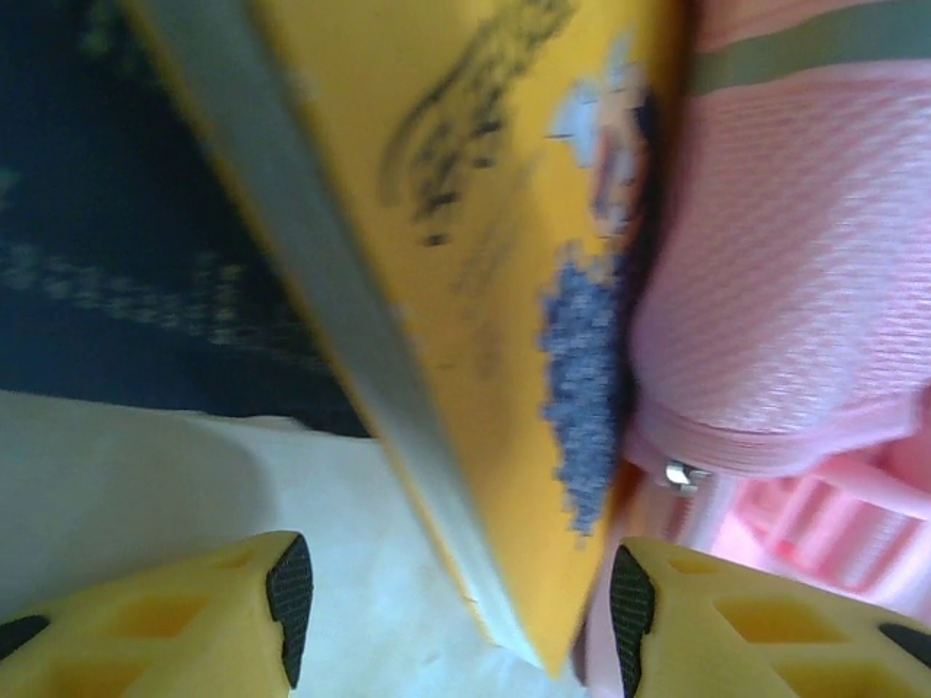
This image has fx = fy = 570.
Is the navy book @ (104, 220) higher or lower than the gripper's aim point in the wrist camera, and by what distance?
5.8 cm up
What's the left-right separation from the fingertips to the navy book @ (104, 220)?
4.0 cm to the left
